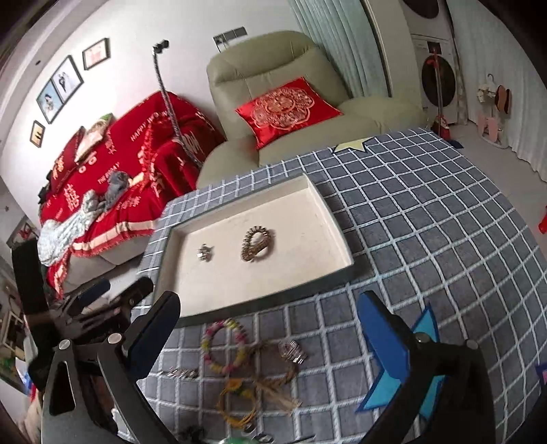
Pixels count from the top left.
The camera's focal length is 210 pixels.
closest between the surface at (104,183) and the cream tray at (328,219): The cream tray at (328,219)
